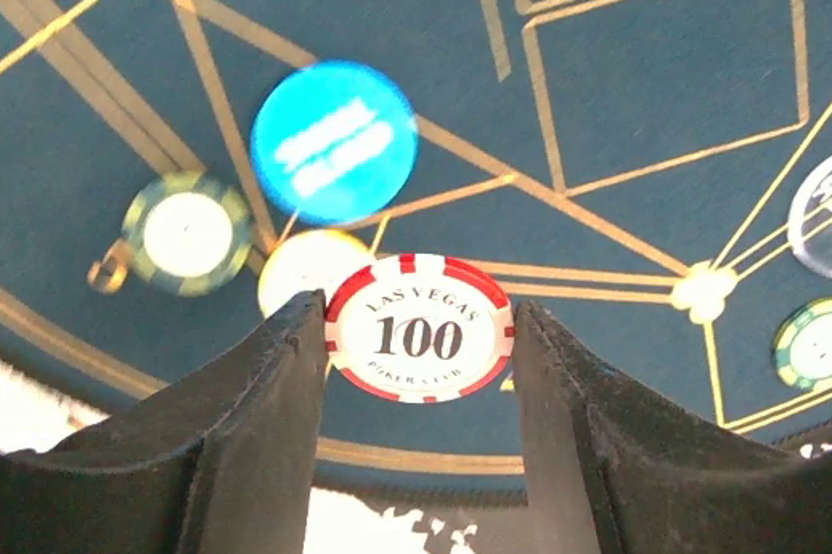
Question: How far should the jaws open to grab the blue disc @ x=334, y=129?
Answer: approximately 5.2 centimeters

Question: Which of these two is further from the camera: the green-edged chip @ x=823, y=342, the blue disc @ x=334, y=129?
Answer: the green-edged chip

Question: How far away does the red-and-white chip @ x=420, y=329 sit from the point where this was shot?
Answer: approximately 14.4 centimeters

